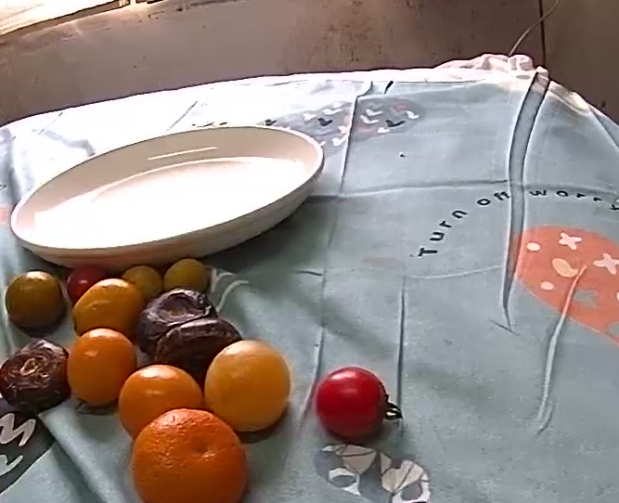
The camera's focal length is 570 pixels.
does the camera sit more than 10 inches from the surface at column 432, row 101
Answer:
yes
Of the surface at column 78, row 424 and the surface at column 165, row 157, is the latter farther from the camera?
Answer:
yes
Order the surface at column 119, row 465 and the surface at column 174, row 62 by distance to the camera: which is closest? Tell me briefly.
Answer:
The surface at column 119, row 465 is nearer the lens.
Find the distance between the surface at column 176, row 119 and the camera. (in inches) Tell me briefly.
Answer:
I'd estimate 28.2 inches.
how far away is the surface at column 234, row 483 from the camera in this shot
(in inches) Tell me briefly.
Answer:
Roughly 7.7 inches from the viewpoint.
